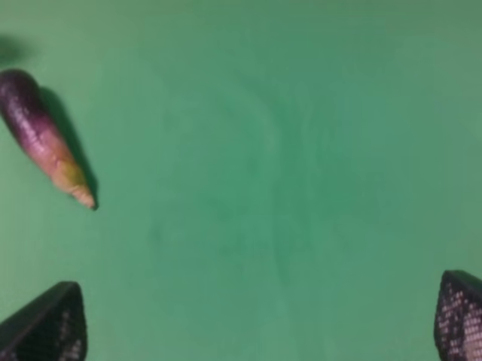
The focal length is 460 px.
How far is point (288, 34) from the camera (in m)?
0.51
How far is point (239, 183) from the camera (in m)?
0.42
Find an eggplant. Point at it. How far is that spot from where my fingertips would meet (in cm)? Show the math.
Where the fingertips would meet: pixel (252, 295), depth ~ 12.0 cm
Eggplant: pixel (41, 136), depth ~ 40.2 cm
Ahead = object depth - fingertip depth = 40.2 - 12.0 = 28.2 cm
Right of the fingertips ~ -17.7 cm
Down from the fingertips ~ -6.9 cm
Straight-line distance = sqrt(ahead**2 + right**2 + down**2) = sqrt(28.2**2 + (-17.7)**2 + (-6.9)**2) = 34.0 cm
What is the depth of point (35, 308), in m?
0.11
